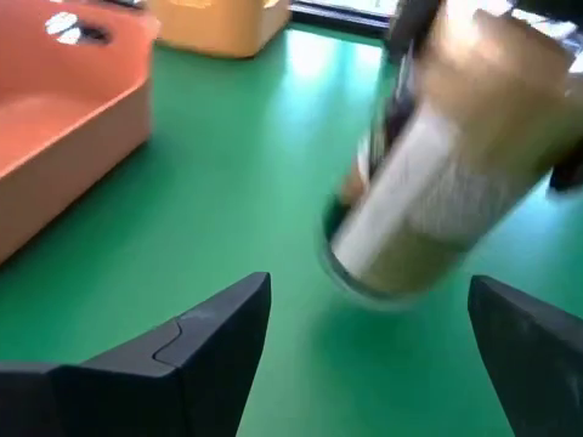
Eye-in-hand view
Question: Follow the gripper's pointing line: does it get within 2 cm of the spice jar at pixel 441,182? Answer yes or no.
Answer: no

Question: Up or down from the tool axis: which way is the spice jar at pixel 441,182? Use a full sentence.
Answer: In the gripper's own frame, the vertical direction toward the spice jar at pixel 441,182 is up.

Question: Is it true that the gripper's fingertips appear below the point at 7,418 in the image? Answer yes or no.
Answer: No.

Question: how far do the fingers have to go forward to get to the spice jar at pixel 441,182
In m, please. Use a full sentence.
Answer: The spice jar at pixel 441,182 lies ahead of the gripper tips, along the gripper axis, by 0.008 m.

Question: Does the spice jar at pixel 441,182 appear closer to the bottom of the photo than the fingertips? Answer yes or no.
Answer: No.

